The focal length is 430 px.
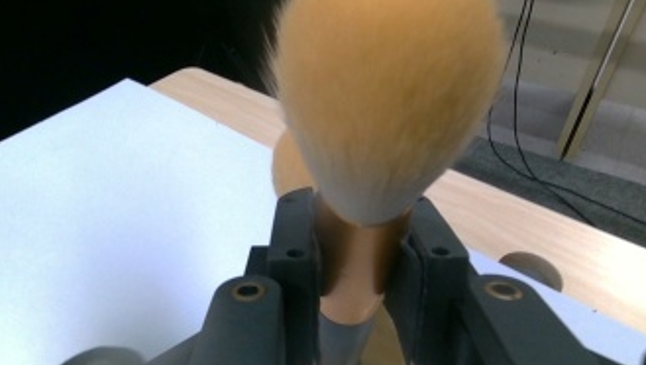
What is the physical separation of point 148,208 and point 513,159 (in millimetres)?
1394

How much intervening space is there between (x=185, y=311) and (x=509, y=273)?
24.3cm

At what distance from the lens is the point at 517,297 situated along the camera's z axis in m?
0.070

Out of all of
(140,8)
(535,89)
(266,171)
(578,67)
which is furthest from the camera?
(535,89)

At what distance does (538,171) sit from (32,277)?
1.481 meters

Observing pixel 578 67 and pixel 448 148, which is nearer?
pixel 448 148

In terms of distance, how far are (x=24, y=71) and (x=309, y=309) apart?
1121 mm

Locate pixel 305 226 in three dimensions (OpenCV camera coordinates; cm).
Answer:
(-0.4, 0.9, 8.9)

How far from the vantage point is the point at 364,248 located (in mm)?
84

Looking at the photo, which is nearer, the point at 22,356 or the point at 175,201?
the point at 22,356

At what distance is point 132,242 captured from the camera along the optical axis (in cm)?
36.2

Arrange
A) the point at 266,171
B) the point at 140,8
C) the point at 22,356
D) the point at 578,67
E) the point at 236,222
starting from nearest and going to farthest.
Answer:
the point at 22,356 < the point at 236,222 < the point at 266,171 < the point at 140,8 < the point at 578,67

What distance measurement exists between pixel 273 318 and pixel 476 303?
32mm

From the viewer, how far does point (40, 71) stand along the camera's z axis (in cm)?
96.2

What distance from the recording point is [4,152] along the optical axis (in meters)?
0.473

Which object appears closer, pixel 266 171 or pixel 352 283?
pixel 352 283

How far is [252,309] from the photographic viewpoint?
65mm

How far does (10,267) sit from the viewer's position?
34.9 centimetres

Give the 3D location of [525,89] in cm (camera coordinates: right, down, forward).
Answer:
(63.5, -29.3, 136.6)

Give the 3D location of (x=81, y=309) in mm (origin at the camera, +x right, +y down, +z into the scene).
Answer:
(-184, 96, 315)

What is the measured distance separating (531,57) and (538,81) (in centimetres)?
8.1

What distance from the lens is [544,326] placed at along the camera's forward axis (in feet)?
0.202

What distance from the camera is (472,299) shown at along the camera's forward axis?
0.229ft
